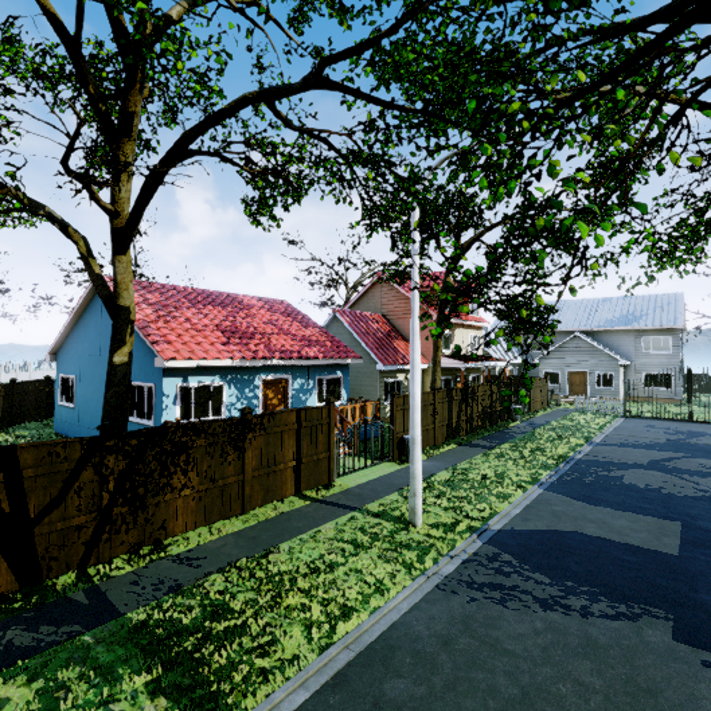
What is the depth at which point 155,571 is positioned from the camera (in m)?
7.92

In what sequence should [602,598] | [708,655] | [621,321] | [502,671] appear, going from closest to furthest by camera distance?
[502,671] → [708,655] → [602,598] → [621,321]

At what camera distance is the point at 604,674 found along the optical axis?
241 inches

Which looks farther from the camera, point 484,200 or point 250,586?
point 250,586

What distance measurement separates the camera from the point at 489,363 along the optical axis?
2975cm

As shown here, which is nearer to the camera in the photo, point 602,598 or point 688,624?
point 688,624

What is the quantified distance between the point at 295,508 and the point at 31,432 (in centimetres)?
1617

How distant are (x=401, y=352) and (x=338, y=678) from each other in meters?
21.3

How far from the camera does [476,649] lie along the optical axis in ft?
21.2

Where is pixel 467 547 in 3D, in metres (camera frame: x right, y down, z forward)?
(2.39, 4.15, 9.80)

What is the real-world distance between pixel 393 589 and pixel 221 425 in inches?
202

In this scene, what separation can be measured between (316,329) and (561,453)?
12.4 m

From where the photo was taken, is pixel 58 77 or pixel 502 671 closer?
pixel 502 671

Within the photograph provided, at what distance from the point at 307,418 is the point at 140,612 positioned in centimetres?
655

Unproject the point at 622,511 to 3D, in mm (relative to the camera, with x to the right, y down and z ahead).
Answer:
(7115, 4138, 12307)

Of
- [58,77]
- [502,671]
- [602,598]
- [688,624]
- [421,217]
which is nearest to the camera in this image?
[502,671]

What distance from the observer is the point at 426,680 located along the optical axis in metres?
5.82

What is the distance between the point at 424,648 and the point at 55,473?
6.67m

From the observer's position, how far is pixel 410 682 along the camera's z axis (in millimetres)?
5780

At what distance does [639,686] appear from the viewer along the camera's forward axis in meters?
5.93

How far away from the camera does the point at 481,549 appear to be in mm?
9754

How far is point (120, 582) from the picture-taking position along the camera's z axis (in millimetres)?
7514

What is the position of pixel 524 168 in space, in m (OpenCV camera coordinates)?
(1.60, -1.79, 4.14)
